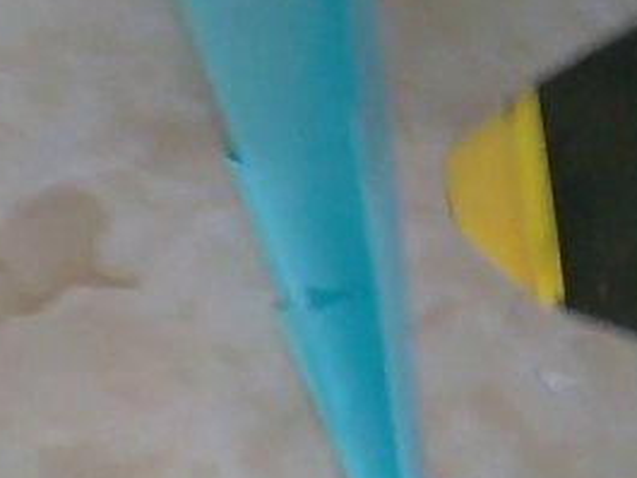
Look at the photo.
Is point (34,159) nearer than 8.7cm to the camera or not?
[A] Yes [B] No
B
So is point (549,387) further from the camera than 70cm, would you say?
[A] Yes [B] No
B
What's the distance between point (34,159) and point (549,387)?
[A] 9.2cm [B] 29.7cm [C] 16.5cm
C
